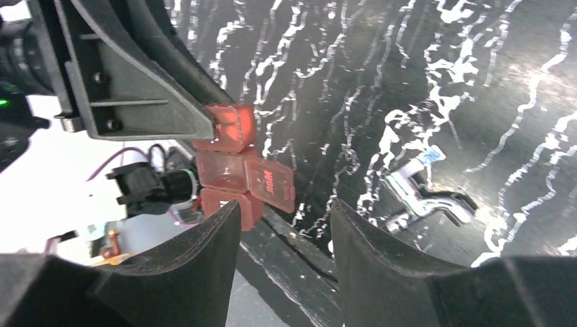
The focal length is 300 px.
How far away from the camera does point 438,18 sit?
28.7cm

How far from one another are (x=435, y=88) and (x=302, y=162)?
0.622 ft

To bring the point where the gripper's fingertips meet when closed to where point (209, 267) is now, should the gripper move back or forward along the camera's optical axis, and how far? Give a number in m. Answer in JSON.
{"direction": "back", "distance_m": 0.061}

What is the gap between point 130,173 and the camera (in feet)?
1.561

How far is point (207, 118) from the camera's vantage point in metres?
0.177

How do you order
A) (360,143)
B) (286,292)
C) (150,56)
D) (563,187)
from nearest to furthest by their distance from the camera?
(150,56) → (563,187) → (360,143) → (286,292)

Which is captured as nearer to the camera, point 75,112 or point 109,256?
point 75,112

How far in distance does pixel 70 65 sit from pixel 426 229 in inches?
13.44

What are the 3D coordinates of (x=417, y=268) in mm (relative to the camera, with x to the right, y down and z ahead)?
(28, 22, 65)

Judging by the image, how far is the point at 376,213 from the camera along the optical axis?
0.353 meters

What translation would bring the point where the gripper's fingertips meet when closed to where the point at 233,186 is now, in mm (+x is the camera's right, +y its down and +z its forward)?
(-35, -6, 47)

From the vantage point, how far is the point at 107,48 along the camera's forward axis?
0.179 meters

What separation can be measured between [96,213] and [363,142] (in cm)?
39.5

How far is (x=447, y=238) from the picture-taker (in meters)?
0.306

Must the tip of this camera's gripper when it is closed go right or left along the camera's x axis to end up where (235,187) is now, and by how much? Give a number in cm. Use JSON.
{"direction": "left", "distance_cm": 3.3}

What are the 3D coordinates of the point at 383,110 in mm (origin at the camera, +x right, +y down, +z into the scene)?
(107, -64, 333)

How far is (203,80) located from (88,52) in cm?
6.8

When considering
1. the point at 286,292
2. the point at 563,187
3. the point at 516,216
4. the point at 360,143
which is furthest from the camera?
the point at 286,292

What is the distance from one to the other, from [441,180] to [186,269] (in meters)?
0.297

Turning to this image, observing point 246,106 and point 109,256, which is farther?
point 109,256

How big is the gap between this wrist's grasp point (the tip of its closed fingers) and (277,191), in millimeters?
20

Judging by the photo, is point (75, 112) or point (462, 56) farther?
point (462, 56)

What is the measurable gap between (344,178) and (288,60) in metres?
0.179

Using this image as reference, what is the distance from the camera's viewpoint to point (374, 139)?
34.3 centimetres

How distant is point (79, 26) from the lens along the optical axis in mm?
169

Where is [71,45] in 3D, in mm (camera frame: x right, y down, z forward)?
(-125, -69, 168)

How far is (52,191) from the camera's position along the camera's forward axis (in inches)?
16.85
